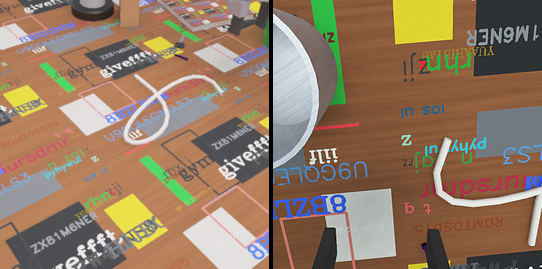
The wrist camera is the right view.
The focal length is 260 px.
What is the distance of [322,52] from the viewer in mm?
152

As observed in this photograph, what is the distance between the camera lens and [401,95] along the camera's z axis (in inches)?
8.43

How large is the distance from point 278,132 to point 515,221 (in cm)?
23.5

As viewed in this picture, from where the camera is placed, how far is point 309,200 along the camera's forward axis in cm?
23.4

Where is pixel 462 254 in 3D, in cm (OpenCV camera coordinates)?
(5.6, 12.3, 27.8)

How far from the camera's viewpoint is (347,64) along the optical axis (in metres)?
0.200

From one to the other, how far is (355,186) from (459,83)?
12.7cm

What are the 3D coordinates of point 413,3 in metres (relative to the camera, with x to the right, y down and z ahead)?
(0.004, -0.096, 0.193)

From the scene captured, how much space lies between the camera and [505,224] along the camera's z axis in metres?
0.273

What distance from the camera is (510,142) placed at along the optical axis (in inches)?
9.54

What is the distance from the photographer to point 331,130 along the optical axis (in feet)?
0.706

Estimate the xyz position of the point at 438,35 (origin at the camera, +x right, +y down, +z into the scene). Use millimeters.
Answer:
(23, -75, 203)

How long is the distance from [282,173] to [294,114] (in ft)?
0.189

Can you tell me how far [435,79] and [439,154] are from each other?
0.211 feet

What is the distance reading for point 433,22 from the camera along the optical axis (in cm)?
19.9

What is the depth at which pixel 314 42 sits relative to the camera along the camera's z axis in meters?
0.144
